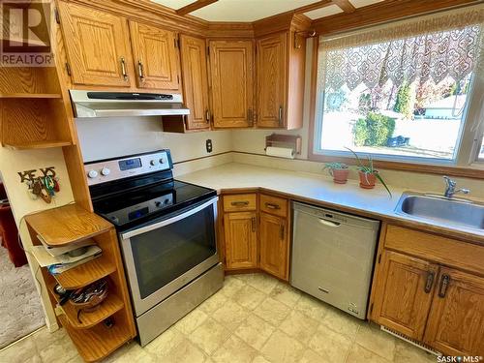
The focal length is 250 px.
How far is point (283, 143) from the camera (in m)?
2.43
